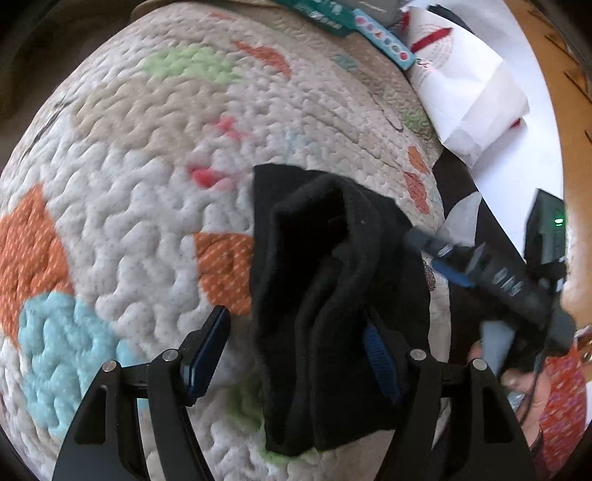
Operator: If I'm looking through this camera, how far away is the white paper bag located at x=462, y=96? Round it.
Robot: 35 centimeters
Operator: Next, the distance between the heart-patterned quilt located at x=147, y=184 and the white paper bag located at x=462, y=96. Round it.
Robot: 65 centimeters
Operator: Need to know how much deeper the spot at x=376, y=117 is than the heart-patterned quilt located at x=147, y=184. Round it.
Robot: 24 centimeters
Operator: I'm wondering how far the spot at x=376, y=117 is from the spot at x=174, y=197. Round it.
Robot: 38 centimeters
